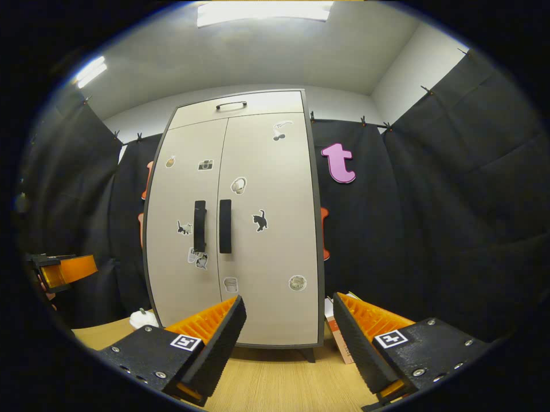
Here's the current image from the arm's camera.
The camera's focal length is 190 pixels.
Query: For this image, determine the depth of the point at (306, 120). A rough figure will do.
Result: Around 539mm
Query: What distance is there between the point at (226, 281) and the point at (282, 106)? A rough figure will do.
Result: Around 662mm
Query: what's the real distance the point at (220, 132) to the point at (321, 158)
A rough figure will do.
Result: Around 666mm
